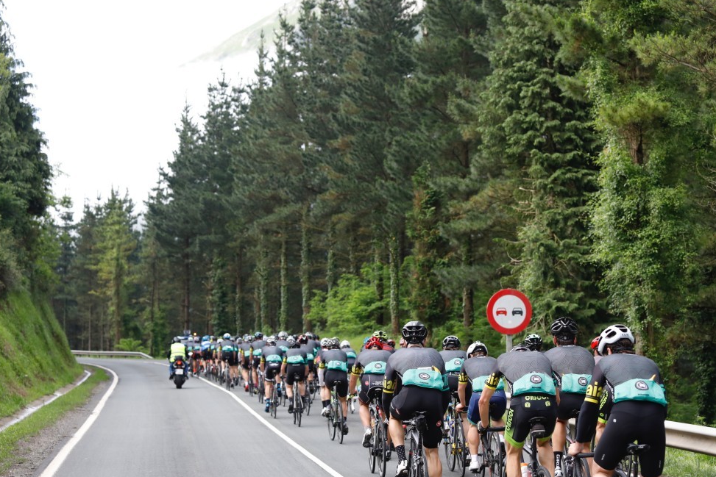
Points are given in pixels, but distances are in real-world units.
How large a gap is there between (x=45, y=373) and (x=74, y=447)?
20.5 metres

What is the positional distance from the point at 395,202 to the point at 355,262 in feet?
67.2

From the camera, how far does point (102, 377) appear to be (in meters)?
44.8

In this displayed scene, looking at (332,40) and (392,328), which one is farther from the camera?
(332,40)

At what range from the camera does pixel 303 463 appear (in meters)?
14.2

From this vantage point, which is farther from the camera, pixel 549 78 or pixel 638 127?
pixel 549 78

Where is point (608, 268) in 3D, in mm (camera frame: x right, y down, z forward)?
(8307, 999, 29727)

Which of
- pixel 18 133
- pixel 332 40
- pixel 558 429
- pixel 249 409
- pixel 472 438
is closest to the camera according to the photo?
pixel 558 429

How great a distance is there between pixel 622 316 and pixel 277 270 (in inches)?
2060

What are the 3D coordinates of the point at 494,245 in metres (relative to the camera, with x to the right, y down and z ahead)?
(6.12, 0.30, 40.45)

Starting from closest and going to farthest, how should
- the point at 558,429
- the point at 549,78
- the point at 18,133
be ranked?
the point at 558,429
the point at 549,78
the point at 18,133

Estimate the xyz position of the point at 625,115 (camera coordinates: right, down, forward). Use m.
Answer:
(7.66, -3.52, 25.84)

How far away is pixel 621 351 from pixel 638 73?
78.6 ft

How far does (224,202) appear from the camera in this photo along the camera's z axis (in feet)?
246

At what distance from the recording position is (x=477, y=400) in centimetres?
1215

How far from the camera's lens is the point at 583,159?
31.9 m

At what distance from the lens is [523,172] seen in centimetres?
3402

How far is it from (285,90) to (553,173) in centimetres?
3830

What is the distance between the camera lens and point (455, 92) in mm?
42641

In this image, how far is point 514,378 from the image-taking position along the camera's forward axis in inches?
330

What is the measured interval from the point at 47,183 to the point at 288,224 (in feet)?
74.4

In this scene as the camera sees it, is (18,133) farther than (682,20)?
Yes

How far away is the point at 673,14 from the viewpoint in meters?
26.3
